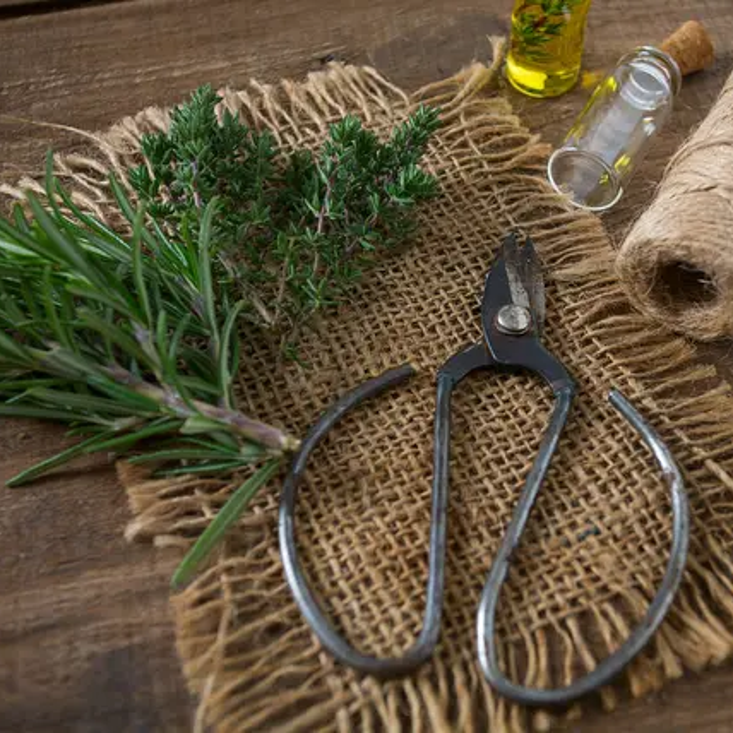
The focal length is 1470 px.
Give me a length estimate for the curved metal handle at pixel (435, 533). Approx. 9.9 centimeters.
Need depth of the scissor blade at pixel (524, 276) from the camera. Approx. 56.0 centimeters.
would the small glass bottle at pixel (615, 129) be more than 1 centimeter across Yes.
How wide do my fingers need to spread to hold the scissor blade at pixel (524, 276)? Approx. 1.3 centimeters.
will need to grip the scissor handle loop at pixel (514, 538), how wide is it Approx. 5.8 centimeters.
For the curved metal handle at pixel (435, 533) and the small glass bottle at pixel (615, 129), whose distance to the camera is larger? The small glass bottle.
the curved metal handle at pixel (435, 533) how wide Approx. 5.4 centimeters.
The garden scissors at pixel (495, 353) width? Approx. 14.4 centimeters.
